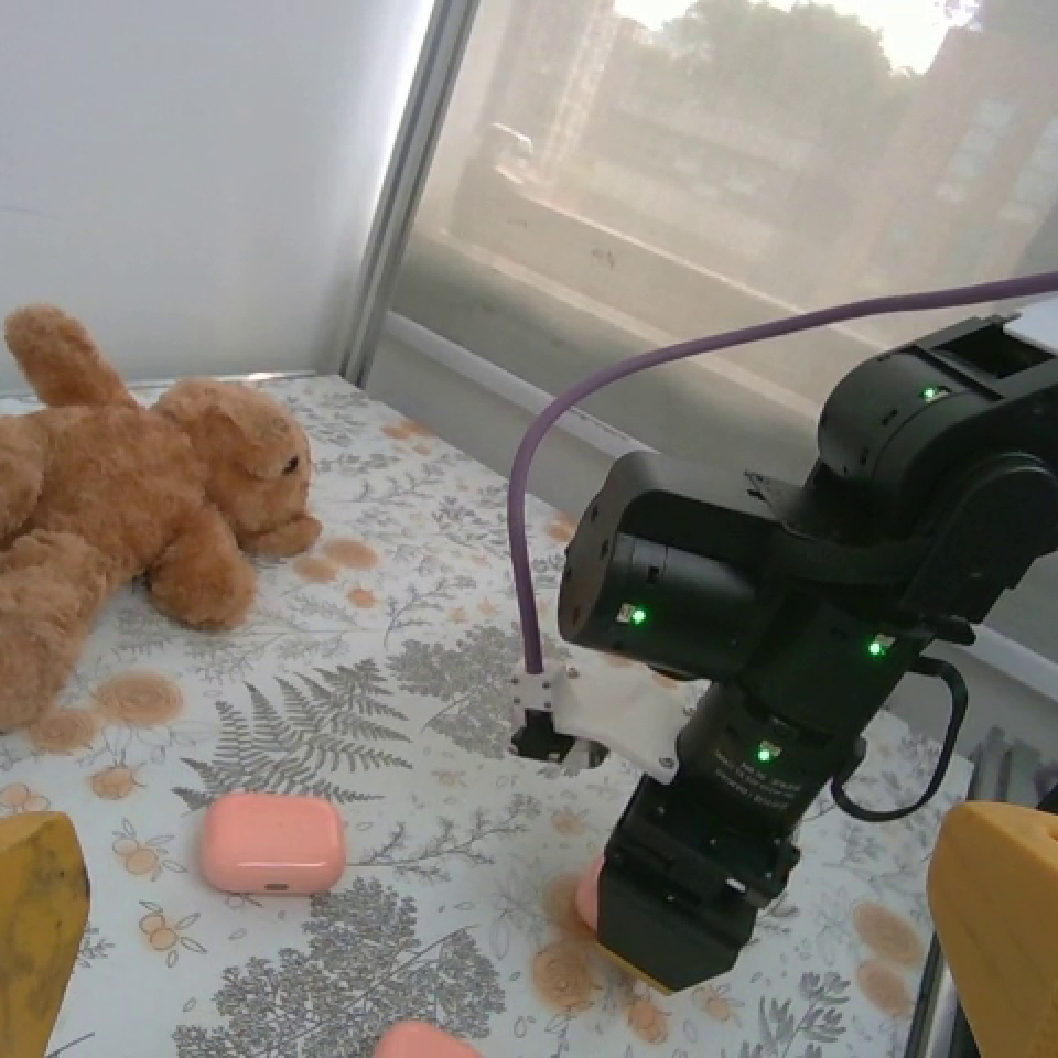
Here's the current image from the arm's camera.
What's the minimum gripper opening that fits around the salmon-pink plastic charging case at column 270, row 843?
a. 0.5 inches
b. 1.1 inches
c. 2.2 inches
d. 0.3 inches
c.
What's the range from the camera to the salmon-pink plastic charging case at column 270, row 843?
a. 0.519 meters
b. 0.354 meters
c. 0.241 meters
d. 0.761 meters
b.
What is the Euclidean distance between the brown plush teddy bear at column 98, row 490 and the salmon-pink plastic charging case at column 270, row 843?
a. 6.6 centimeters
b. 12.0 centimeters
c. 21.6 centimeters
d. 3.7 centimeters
c.
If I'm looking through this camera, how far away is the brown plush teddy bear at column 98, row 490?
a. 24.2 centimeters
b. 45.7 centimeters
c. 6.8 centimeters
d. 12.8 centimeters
b.
